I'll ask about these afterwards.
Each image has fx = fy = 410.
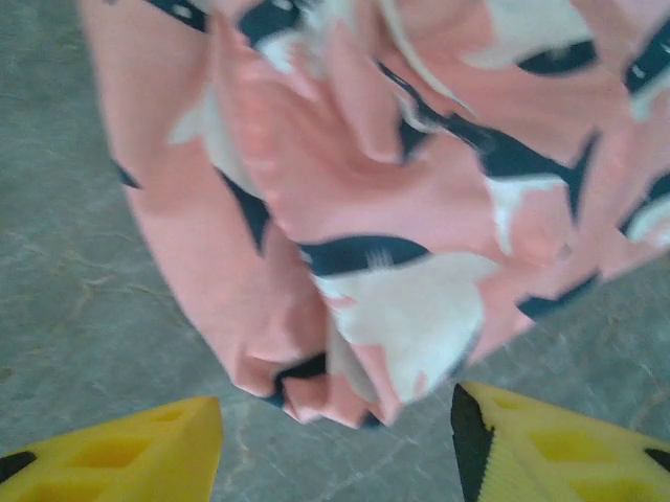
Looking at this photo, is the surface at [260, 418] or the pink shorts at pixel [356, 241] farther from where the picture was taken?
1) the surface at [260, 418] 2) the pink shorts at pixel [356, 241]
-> 1)
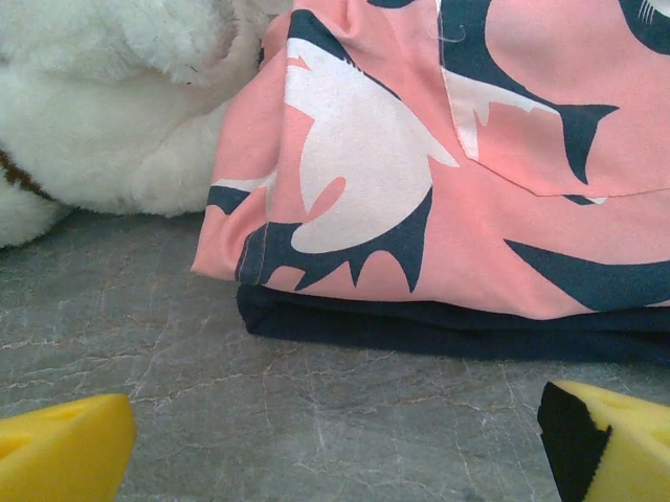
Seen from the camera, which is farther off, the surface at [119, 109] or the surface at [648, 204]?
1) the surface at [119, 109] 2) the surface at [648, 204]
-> 1)
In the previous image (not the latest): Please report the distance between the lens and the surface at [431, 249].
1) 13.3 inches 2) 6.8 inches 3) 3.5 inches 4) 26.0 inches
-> 2)
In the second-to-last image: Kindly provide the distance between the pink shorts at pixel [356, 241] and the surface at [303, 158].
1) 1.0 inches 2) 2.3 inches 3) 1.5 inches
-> 3)
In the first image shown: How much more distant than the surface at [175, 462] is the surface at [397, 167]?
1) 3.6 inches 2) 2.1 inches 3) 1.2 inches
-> 1)
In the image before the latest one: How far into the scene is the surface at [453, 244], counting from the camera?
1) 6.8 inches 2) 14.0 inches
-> 1)
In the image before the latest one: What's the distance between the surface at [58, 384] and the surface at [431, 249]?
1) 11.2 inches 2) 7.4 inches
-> 2)
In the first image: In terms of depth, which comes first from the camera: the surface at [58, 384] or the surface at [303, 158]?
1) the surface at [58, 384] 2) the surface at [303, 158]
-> 2)
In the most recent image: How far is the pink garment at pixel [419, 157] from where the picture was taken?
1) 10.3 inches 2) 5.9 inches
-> 2)
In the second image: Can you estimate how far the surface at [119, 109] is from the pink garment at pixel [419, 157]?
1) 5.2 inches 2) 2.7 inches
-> 1)
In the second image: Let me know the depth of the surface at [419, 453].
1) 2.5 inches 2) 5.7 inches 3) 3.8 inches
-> 2)
